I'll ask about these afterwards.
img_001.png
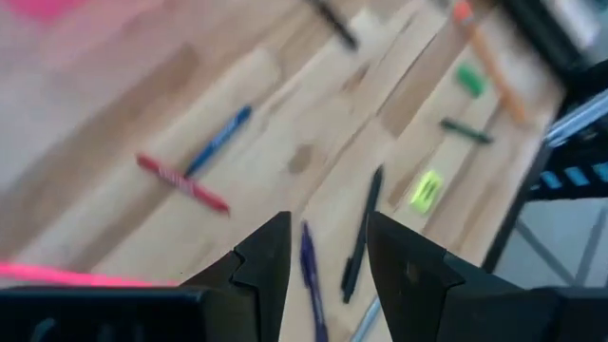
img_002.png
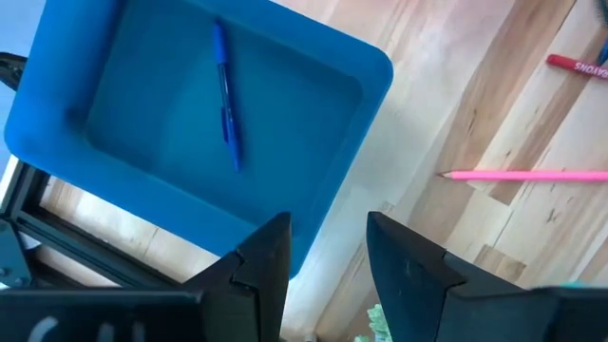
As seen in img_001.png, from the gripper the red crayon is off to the left.
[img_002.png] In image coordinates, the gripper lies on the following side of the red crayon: left.
